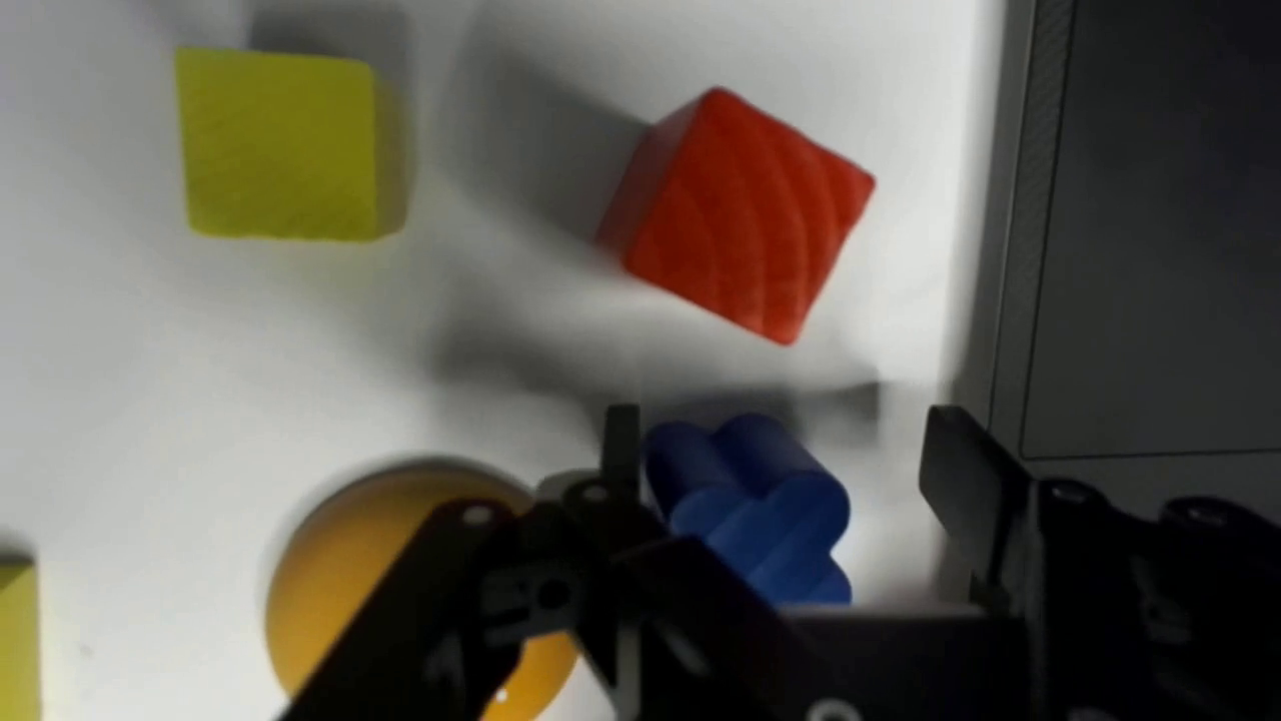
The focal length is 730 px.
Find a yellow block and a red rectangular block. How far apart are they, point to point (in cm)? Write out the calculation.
Yellow block: pixel (291, 116), depth: about 11.8 cm
Red rectangular block: pixel (741, 201), depth: about 10.3 cm
Gap in the image plane: about 7.2 cm
Depth gap = 11.8 - 10.3 = 1.5 cm
Distance = sqrt(gap in the image plane^2 + depth gap^2) = sqrt(7.2^2 + 1.5^2) = 7.4 cm
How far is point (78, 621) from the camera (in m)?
0.161
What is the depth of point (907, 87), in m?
0.159
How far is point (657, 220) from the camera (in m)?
0.103
